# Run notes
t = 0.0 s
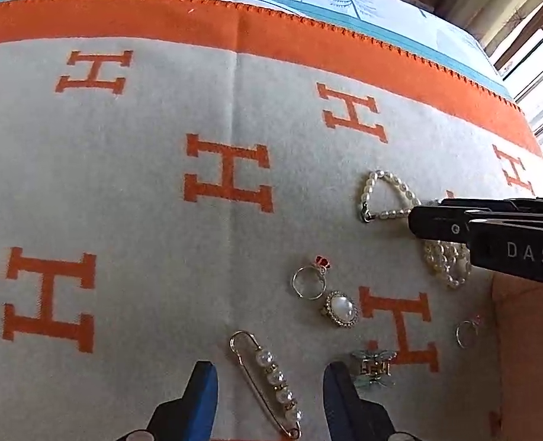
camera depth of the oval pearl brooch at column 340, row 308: 16.9 centimetres
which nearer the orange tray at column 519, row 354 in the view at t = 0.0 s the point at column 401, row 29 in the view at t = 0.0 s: the orange tray at column 519, row 354 in the view at t = 0.0 s
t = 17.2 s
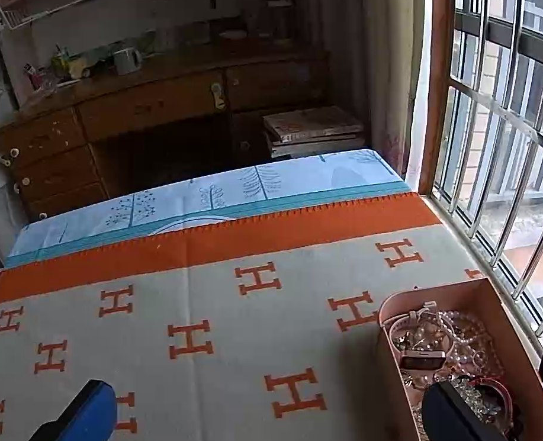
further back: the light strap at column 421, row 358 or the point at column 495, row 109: the point at column 495, row 109
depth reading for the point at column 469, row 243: 91.9 centimetres
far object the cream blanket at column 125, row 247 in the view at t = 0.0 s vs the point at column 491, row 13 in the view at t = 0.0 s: the point at column 491, row 13 in the view at t = 0.0 s
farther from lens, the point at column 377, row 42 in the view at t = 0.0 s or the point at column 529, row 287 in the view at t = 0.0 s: the point at column 377, row 42 in the view at t = 0.0 s
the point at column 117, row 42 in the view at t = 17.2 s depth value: 138.8 centimetres
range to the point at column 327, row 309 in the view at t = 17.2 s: 36.6 centimetres
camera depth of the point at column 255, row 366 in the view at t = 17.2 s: 32.0 centimetres
